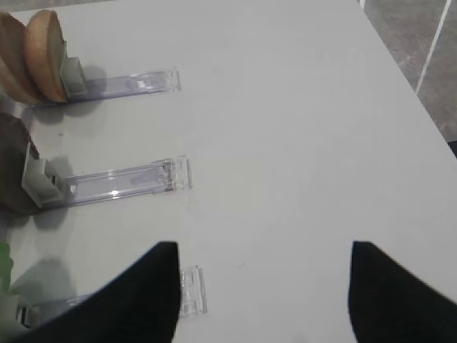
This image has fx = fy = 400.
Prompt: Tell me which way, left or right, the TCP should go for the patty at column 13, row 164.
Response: Left.

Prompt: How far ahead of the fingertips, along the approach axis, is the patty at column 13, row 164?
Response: Approx. 21.9 centimetres.

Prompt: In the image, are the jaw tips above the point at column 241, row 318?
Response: Yes.

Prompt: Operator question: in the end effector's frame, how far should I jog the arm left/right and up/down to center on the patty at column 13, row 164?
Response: 21.0 centimetres left and 4.1 centimetres down.

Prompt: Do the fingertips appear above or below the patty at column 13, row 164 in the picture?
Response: Below.

